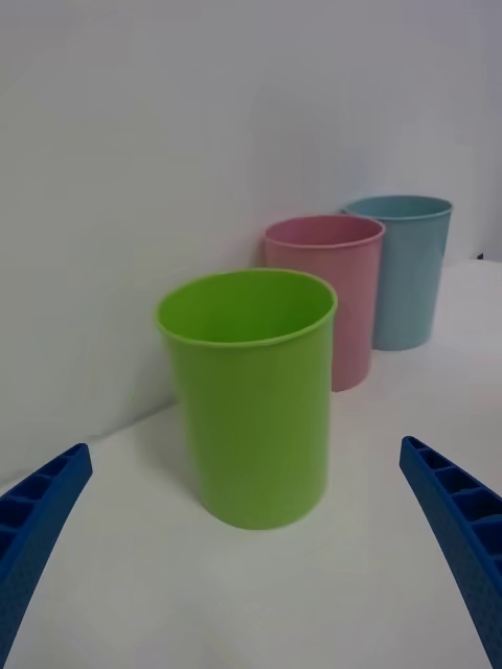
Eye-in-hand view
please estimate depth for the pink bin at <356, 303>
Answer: roughly 54.1 cm
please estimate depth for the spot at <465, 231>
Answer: roughly 94.7 cm
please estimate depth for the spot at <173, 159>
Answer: roughly 48.8 cm
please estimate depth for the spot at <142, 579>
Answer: roughly 37.9 cm
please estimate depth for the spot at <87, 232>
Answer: roughly 45.8 cm
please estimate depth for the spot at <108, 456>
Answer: roughly 52.4 cm
